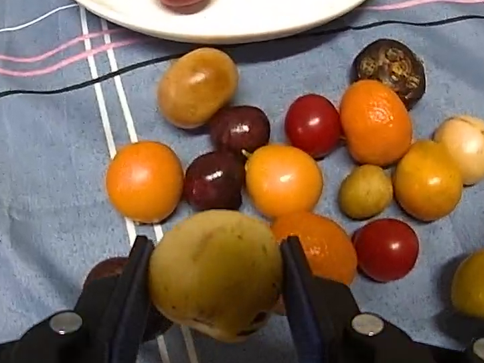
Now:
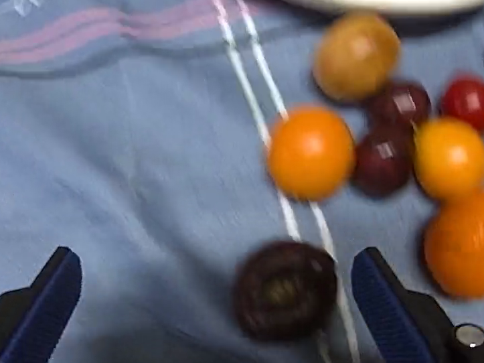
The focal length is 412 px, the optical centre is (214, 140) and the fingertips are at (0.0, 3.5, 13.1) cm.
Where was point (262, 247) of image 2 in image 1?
[100, 264]
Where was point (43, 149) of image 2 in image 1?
out of view
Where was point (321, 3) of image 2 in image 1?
[173, 34]
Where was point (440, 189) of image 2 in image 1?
[270, 210]
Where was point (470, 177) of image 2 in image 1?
[298, 198]
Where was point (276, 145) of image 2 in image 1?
[110, 176]
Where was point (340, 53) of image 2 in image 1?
[174, 87]
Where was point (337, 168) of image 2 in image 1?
[163, 194]
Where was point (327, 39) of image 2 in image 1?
[167, 72]
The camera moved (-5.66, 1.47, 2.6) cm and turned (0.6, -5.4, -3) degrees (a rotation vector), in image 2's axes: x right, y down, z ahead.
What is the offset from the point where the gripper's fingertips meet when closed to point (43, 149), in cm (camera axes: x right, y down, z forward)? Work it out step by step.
Match in image 1: out of view, so can't triangulate
Depth ~ 19.5 cm
Right of the camera ~ -8.6 cm
Down from the camera ~ 0.5 cm
From the fingertips = (right, down, depth) - fingertips = (-8.6, 0.5, 19.5) - (0.0, 3.5, 13.1) = (-8.6, -3.0, 6.4) cm
Is that point where the fingertips would close? no
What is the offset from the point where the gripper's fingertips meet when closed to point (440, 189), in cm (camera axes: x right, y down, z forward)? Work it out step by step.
Match in image 1: (270, 210)
Lens distortion: too large to triangulate
Depth ~ 15.8 cm
Right of the camera ~ 9.8 cm
Down from the camera ~ 2.1 cm
From the fingertips = (right, down, depth) - fingertips = (9.8, 2.1, 15.8) - (0.0, 3.5, 13.1) = (9.8, -1.4, 2.7) cm
Is that point where the fingertips would close? no
